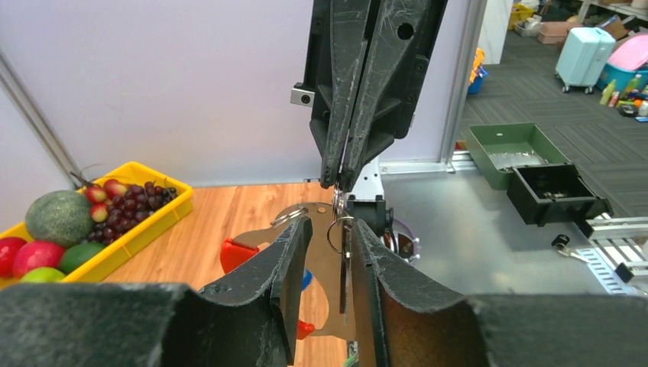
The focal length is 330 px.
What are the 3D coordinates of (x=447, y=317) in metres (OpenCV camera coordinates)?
(0.015, 0.016, 0.041)

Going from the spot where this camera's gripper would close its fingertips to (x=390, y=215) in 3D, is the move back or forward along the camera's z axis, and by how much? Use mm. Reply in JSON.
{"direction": "forward", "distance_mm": 434}

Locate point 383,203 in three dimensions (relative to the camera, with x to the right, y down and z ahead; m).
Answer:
(0.090, 0.029, 0.560)

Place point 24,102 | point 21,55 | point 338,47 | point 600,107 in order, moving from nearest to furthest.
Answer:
point 338,47 → point 21,55 → point 24,102 → point 600,107

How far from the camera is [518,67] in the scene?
3.653 metres

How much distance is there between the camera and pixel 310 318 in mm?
572

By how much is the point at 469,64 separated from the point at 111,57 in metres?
0.791

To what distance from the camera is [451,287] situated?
60.5 centimetres

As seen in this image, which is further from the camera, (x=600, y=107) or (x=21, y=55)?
(x=600, y=107)

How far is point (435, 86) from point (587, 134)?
2487mm

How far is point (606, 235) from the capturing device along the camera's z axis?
672 mm

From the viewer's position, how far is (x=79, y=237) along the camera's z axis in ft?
2.206

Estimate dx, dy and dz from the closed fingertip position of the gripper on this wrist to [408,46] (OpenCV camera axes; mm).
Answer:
(38, -84, 6)

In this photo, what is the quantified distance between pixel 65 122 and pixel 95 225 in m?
0.318

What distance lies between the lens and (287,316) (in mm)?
88

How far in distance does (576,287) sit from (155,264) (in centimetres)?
80.9

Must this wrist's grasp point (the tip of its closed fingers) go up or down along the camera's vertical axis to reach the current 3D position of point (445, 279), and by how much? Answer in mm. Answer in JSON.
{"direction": "down", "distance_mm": 156}

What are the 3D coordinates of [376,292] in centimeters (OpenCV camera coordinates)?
(1.1, 2.5, 7.9)

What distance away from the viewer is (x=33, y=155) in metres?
0.790

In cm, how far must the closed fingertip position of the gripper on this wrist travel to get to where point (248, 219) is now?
64.8

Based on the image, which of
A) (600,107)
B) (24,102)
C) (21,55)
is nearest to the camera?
(21,55)

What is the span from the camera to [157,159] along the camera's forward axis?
34.90 inches

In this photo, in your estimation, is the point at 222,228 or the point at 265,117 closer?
the point at 222,228

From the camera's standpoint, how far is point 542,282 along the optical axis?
60.3cm

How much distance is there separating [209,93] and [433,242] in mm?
610

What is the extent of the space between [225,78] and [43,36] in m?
0.375

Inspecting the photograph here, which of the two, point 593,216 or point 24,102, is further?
point 24,102
